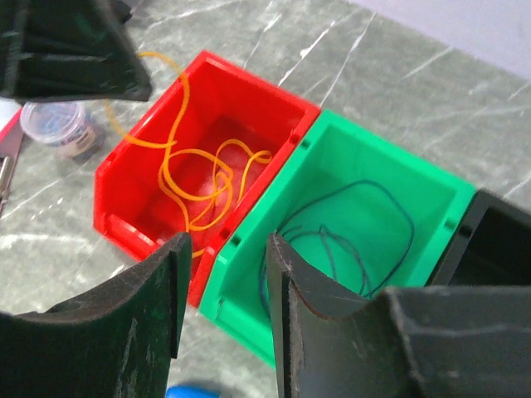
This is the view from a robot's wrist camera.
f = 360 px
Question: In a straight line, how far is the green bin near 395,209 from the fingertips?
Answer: ~205 mm

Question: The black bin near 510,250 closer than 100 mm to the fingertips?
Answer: no

